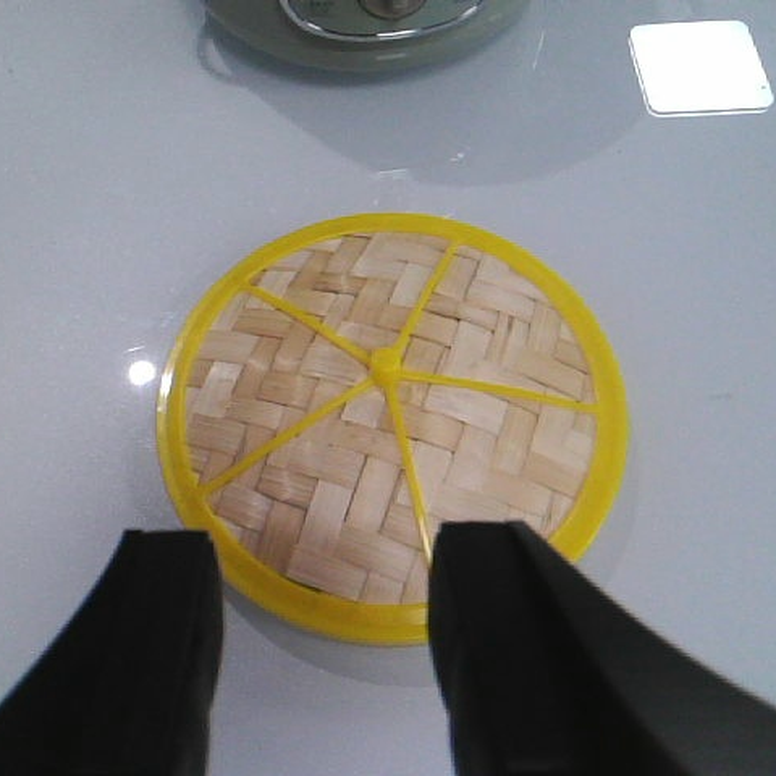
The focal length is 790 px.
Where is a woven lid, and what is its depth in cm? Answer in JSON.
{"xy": [388, 379], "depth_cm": 36.0}
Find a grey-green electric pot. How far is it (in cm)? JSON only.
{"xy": [364, 36], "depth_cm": 44.9}
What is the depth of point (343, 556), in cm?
33.8
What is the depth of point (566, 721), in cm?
7.4
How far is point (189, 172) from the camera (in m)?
0.481
